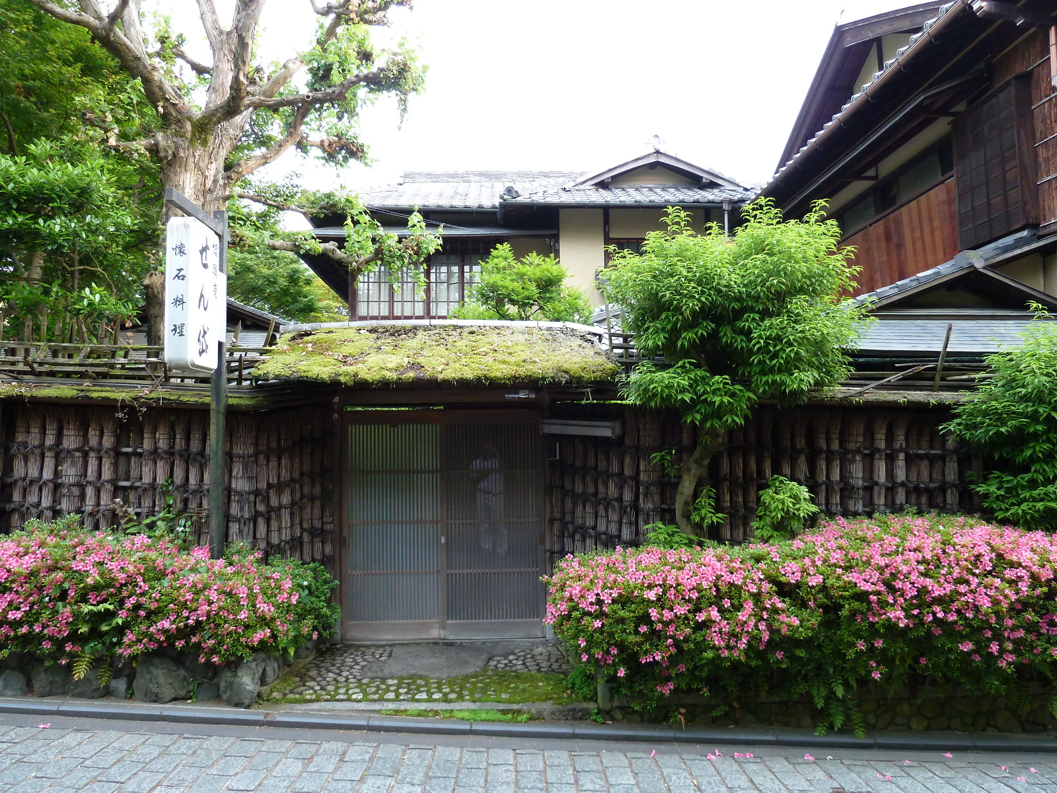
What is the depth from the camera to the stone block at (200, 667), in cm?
539.8
